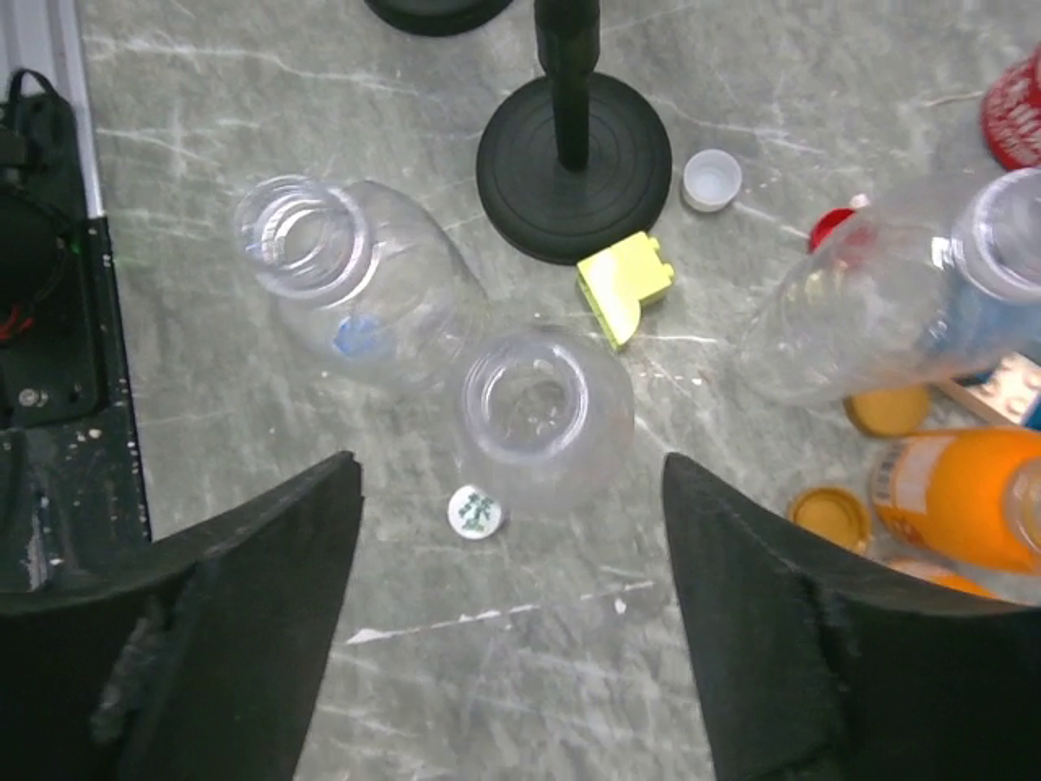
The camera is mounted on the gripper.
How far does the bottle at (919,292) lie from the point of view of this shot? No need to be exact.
0.18 meters.
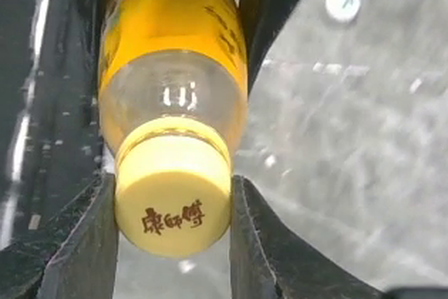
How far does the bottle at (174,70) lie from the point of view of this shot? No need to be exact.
0.16 meters.
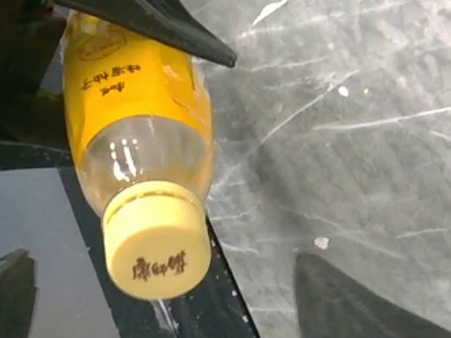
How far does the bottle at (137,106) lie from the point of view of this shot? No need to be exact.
0.18 meters.
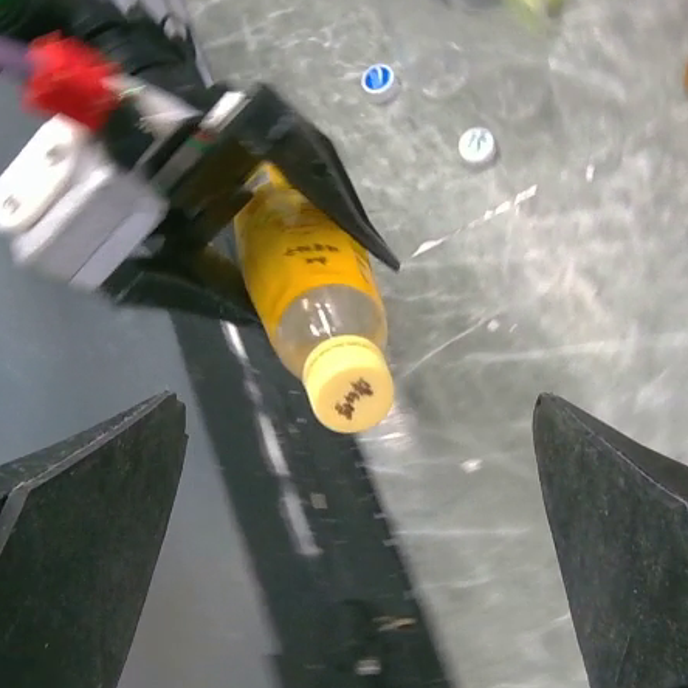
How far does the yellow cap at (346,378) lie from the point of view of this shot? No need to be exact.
0.21 meters.
